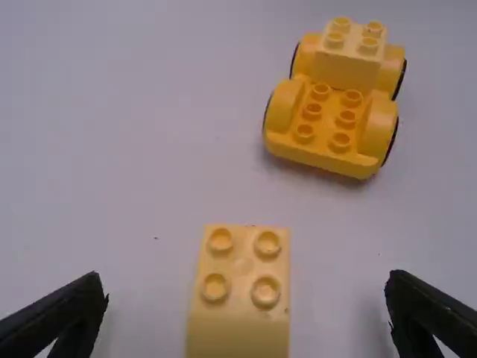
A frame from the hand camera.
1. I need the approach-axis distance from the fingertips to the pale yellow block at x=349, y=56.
~81 millimetres
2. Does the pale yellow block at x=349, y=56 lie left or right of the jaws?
right
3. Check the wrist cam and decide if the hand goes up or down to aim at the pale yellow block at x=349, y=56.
up
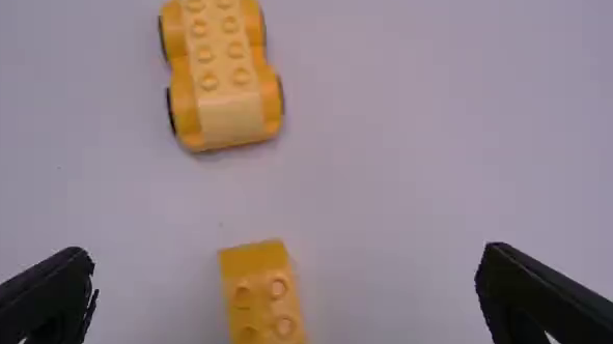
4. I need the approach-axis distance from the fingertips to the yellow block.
~53 millimetres
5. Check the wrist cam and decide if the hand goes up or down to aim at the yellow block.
down
